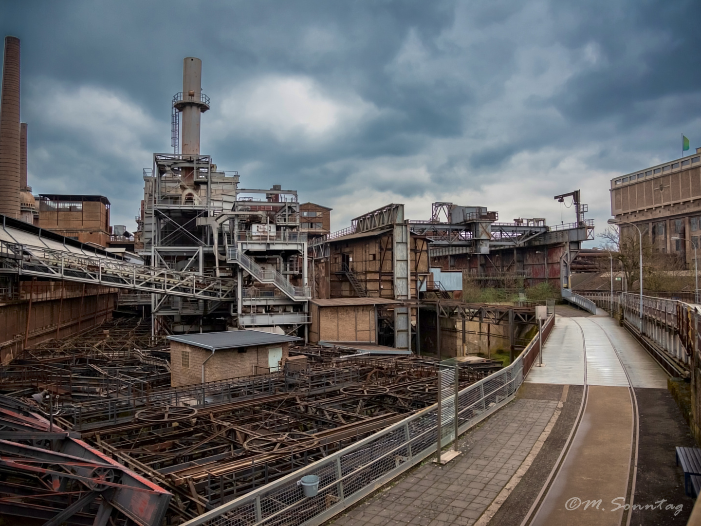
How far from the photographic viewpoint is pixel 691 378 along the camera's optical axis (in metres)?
11.9

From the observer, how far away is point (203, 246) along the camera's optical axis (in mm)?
41058

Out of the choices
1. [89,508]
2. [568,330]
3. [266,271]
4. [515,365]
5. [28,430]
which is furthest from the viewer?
[266,271]

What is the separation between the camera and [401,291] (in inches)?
1595

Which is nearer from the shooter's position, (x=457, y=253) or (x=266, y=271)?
(x=266, y=271)

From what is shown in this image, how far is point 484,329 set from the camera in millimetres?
39154

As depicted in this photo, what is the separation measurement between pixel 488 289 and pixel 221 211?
30.2 m

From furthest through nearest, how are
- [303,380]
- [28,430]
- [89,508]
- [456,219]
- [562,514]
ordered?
[456,219] → [303,380] → [28,430] → [89,508] → [562,514]

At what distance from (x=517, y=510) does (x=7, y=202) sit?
50633mm

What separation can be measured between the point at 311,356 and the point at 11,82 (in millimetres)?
39859

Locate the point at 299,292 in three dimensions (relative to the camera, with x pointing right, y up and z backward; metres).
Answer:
(-3.84, -2.23, -36.80)

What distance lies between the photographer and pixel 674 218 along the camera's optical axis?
62.7 m

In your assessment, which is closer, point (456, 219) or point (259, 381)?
point (259, 381)

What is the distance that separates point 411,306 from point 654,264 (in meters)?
23.7

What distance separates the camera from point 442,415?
10.8 meters

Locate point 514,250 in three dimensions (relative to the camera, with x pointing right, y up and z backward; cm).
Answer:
(2107, 159, -6241)

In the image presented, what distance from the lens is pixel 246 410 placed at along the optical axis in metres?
16.1

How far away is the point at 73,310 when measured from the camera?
135ft

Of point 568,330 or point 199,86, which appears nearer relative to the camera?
point 568,330

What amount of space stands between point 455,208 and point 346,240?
550 inches

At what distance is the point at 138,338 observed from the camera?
35.1 m

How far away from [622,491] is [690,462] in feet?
4.16

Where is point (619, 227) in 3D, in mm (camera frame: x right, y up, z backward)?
(38402, 5032, -69107)
